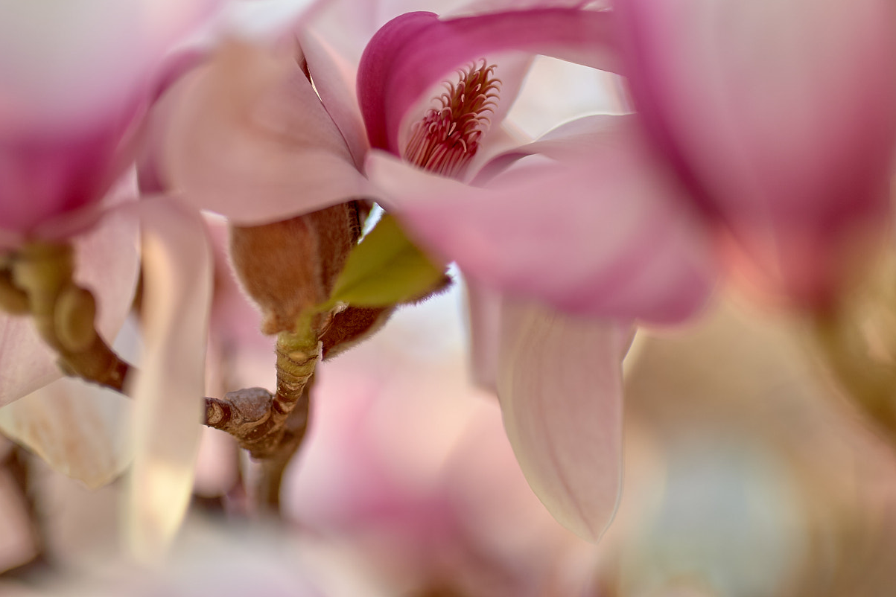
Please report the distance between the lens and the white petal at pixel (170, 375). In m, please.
Looks like 0.224 meters.
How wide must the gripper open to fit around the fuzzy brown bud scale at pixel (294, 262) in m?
The fuzzy brown bud scale at pixel (294, 262): about 0.015 meters.
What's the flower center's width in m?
About 0.010 meters across.
